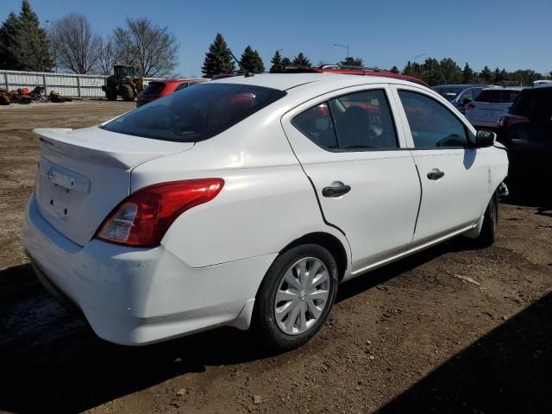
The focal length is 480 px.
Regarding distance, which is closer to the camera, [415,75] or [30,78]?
[30,78]

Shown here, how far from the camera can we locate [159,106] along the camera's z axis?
11.1ft

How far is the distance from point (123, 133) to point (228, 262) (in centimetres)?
118

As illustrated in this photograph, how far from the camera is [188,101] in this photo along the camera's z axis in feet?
10.8

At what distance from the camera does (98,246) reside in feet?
7.48

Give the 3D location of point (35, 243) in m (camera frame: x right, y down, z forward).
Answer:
(-1.39, 0.21, 2.79)

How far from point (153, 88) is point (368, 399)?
45.7 feet

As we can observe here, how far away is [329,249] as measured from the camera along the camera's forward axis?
303 centimetres

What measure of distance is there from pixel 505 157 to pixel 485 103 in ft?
28.2

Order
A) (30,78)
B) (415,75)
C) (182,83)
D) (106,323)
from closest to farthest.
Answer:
(106,323)
(182,83)
(30,78)
(415,75)

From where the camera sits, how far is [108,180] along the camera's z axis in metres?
2.33

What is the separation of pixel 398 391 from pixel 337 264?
2.83 feet

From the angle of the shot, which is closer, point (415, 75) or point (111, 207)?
point (111, 207)

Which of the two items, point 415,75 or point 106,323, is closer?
point 106,323

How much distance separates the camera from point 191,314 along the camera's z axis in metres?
2.39

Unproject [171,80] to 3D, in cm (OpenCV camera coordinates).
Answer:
(-325, -392, 1497)

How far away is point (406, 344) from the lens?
10.1 ft

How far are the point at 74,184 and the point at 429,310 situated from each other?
255 centimetres

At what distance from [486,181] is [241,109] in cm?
250

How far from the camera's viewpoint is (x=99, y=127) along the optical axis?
332 cm

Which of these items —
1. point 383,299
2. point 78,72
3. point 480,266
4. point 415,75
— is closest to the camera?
point 383,299

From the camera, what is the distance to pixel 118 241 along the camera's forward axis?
2.24 m

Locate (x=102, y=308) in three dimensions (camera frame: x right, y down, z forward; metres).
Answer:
(-0.81, 0.47, 2.26)
